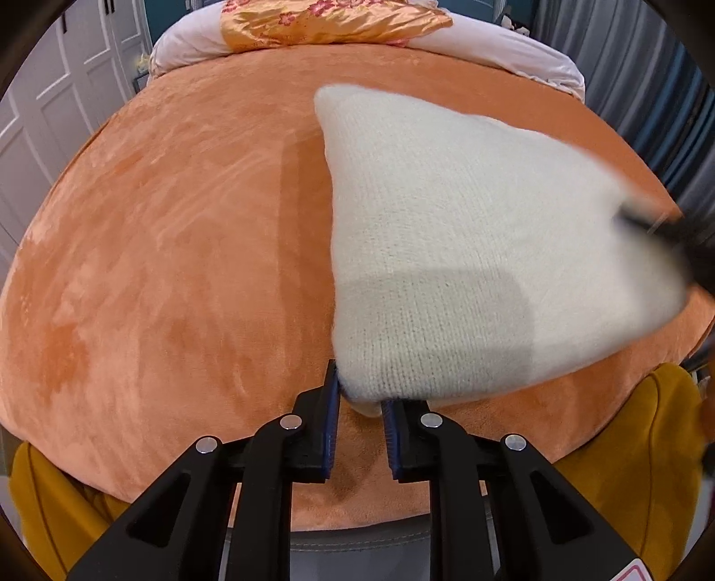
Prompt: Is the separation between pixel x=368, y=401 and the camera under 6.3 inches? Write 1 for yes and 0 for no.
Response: 1

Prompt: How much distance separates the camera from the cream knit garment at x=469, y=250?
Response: 4.4 inches

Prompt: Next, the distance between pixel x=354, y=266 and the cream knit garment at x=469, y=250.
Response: 2.0 inches

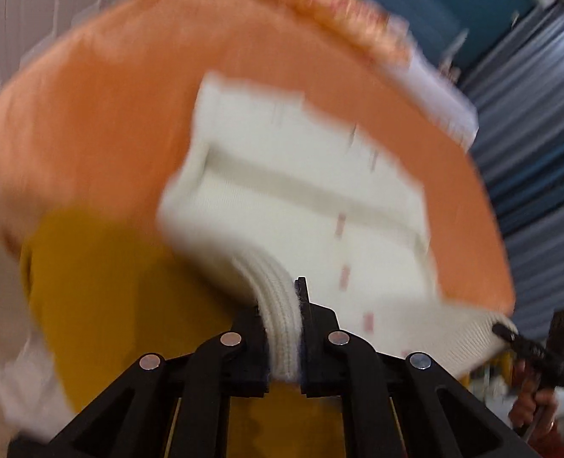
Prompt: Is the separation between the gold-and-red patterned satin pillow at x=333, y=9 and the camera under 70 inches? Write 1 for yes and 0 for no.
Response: 1

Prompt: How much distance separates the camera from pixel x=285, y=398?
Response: 10.1 inches

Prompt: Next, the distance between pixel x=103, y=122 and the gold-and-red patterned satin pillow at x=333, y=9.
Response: 39.9 inches

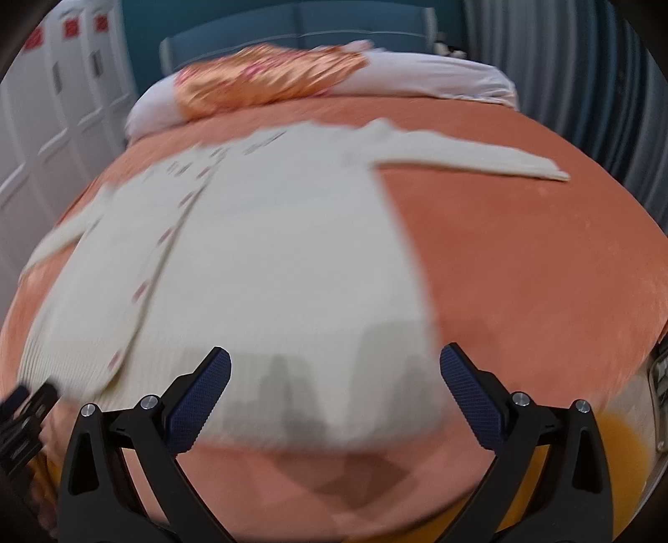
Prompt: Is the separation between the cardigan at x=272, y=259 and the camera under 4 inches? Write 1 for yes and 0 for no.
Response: 0

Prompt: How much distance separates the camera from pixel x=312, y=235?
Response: 8.6 inches

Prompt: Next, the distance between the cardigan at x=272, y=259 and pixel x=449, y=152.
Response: 12.2 inches

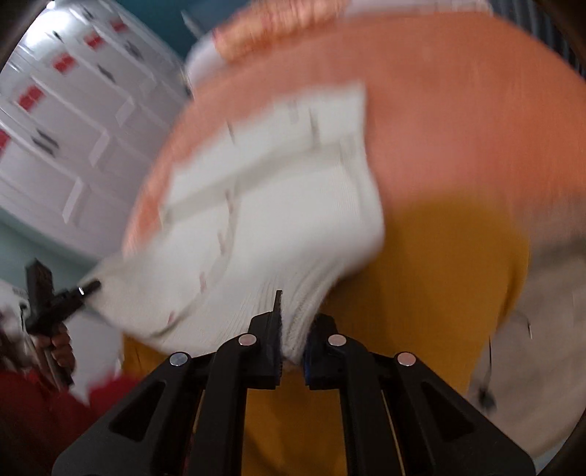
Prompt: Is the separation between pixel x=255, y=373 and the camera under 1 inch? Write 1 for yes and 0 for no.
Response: 0

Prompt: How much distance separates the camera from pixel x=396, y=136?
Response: 10.9 inches

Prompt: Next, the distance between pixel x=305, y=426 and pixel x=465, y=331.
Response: 7.7 inches

